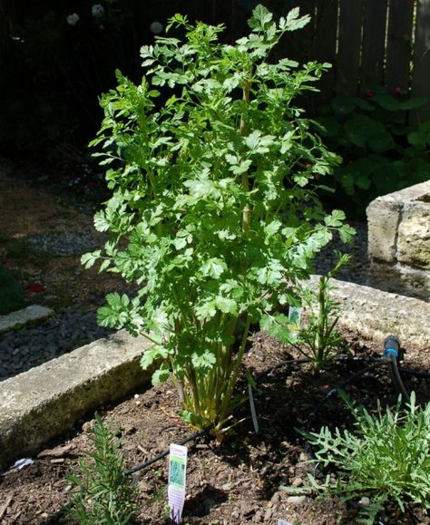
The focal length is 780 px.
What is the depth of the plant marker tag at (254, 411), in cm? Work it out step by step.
Endpoints: (248, 383), (257, 434)
Real size ~ 16.6 cm
Size in the image = sqrt((257 - 248)**2 + (434 - 383)**2) = 52 px
Depth = focal length * real size / size in the image = 780 * 16.6 / 52 = 249.0 cm
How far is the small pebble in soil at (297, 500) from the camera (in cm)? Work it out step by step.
Endpoints: (286, 501), (305, 500)
Real size ~ 5.3 cm
Size in the image = sqrt((305 - 286)**2 + (501 - 500)**2) = 19 px
Depth = focal length * real size / size in the image = 780 * 5.3 / 19 = 217.6 cm
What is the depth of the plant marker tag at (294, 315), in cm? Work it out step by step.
Endpoints: (295, 307), (295, 324)
Real size ~ 6.3 cm
Size in the image = 324 - 307 = 17 px
Depth = focal length * real size / size in the image = 780 * 6.3 / 17 = 289.1 cm
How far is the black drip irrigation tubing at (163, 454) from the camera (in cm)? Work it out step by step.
Endpoints: (125, 475), (210, 428)
Real size ~ 29.4 cm
Size in the image = sqrt((210 - 125)**2 + (475 - 428)**2) = 97 px
Depth = focal length * real size / size in the image = 780 * 29.4 / 97 = 236.4 cm
